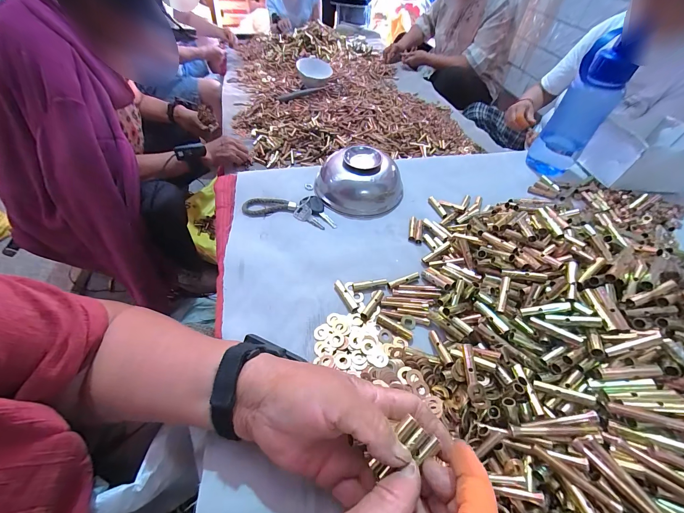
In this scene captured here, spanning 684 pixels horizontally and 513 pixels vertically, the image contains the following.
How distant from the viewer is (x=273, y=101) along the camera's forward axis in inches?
41.48

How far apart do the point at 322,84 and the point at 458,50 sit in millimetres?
968

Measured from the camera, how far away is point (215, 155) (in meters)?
0.801

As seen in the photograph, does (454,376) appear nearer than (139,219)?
Yes

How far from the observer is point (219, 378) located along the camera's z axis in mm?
218

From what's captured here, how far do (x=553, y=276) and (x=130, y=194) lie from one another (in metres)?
0.840

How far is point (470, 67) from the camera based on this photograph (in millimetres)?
1415

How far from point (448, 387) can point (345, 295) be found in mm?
143

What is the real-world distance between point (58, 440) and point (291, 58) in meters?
1.543

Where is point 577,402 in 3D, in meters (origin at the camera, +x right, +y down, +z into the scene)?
(0.201, 0.125, 0.248)

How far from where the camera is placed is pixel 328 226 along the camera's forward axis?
0.426m

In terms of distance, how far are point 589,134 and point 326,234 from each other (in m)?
0.487

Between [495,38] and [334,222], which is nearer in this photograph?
[334,222]

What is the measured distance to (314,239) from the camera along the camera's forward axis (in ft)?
1.325

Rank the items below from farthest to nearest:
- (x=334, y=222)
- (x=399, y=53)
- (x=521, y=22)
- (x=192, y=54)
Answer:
(x=521, y=22)
(x=399, y=53)
(x=192, y=54)
(x=334, y=222)

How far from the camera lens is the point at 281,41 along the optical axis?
1.465 metres

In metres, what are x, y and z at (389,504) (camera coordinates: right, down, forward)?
(0.026, 0.141, 0.164)

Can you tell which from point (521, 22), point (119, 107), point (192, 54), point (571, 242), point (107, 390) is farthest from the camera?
point (521, 22)

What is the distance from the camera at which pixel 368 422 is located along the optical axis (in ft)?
0.608

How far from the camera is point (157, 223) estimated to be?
0.751m

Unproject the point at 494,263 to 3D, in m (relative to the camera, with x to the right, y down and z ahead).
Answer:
(0.174, 0.008, 0.332)

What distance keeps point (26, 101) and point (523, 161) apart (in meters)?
1.029

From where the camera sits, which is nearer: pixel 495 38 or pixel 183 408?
pixel 183 408
